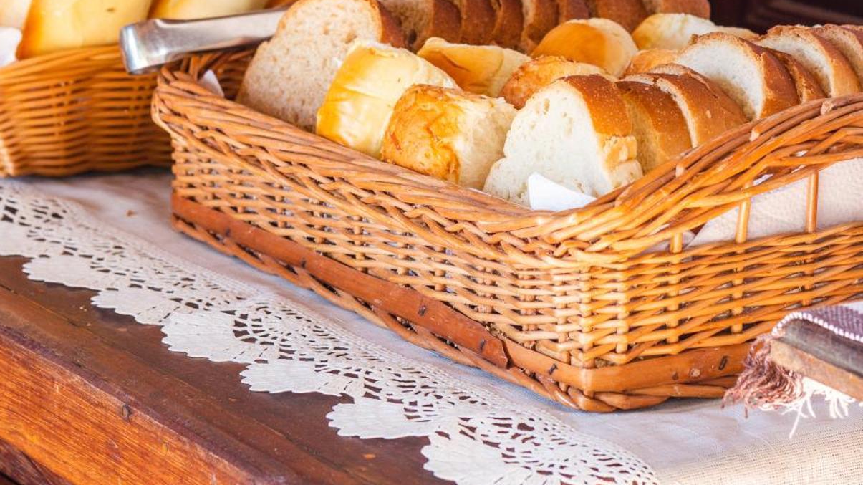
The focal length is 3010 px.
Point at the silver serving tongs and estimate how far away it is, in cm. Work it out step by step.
Pixel: (193, 36)
Edge pixels: (121, 51), (278, 21)
Size in the image = sqrt((278 - 121)^2 + (51 - 21)^2) = 160 px
True size: about 9.8 cm
Distance from the camera = focal length * true size / size in the image = 3010 * 9.8 / 160 = 184.4 cm
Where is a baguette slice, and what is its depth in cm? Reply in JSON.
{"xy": [313, 52], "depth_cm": 181.7}
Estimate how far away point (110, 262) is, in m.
1.797
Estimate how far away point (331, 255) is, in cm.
172.2
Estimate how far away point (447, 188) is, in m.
1.623
